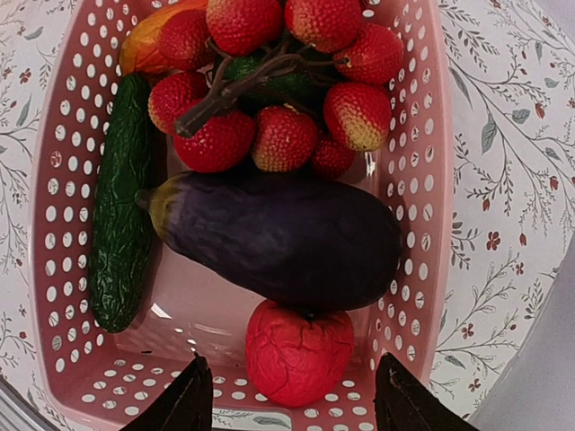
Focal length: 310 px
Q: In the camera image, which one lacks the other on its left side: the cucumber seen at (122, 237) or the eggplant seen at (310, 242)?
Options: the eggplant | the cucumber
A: the cucumber
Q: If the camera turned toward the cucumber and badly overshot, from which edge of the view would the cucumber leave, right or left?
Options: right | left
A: right
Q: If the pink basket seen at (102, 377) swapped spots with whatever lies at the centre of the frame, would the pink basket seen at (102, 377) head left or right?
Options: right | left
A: right
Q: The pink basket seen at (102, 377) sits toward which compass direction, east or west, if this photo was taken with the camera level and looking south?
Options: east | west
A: east
